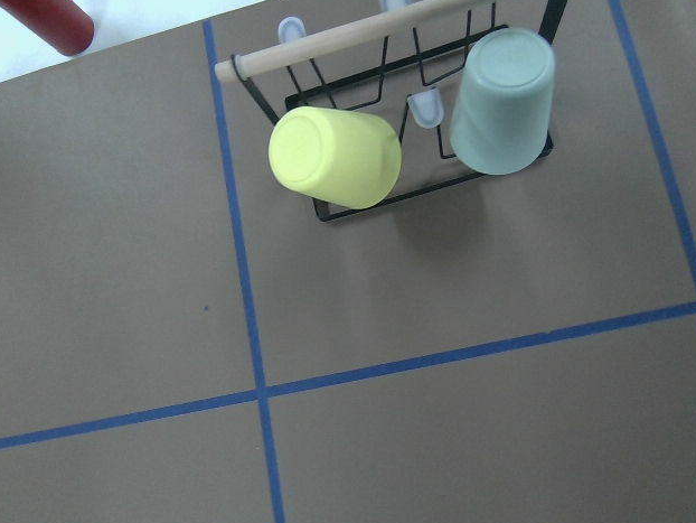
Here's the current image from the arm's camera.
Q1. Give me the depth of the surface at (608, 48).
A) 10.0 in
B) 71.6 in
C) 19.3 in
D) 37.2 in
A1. C

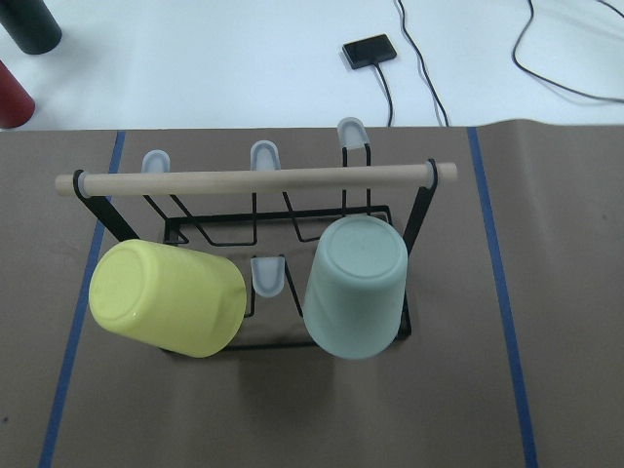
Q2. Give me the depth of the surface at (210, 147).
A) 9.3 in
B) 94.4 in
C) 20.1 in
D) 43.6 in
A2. C

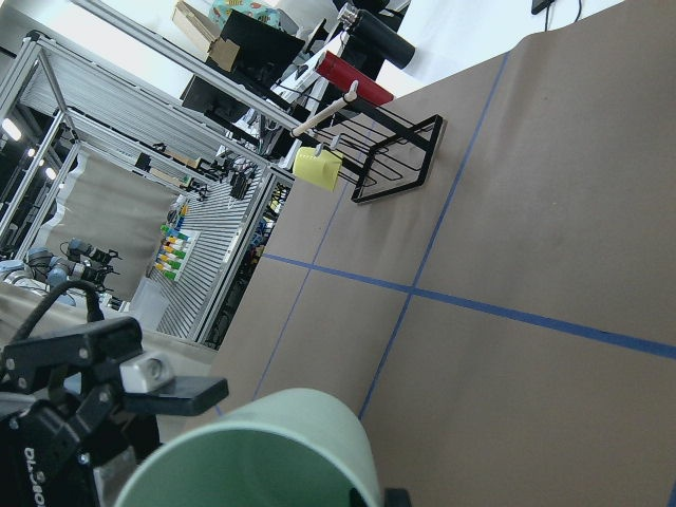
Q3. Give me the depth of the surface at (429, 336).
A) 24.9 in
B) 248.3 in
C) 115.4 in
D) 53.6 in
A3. A

